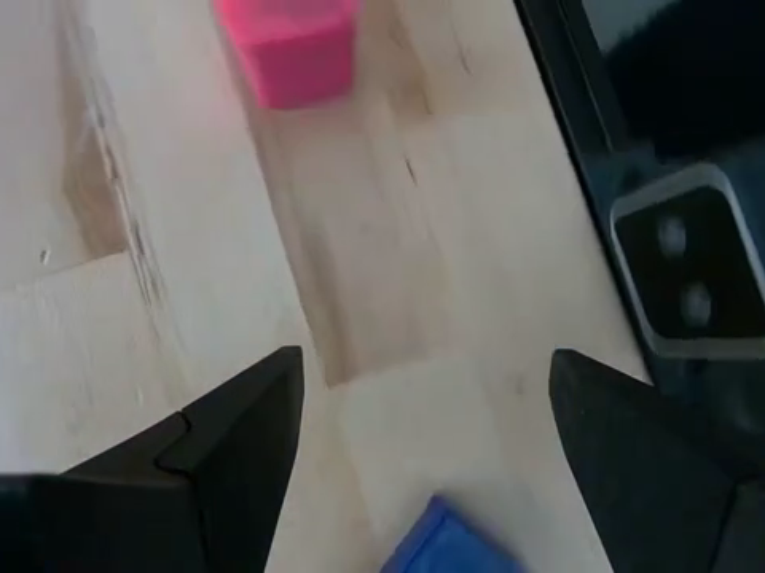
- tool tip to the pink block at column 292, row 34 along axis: 4 cm
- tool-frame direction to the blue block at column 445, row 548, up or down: down
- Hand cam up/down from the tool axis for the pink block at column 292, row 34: up
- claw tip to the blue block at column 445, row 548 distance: 6 cm
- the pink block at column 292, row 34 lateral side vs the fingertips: left
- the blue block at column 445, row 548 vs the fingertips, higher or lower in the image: lower
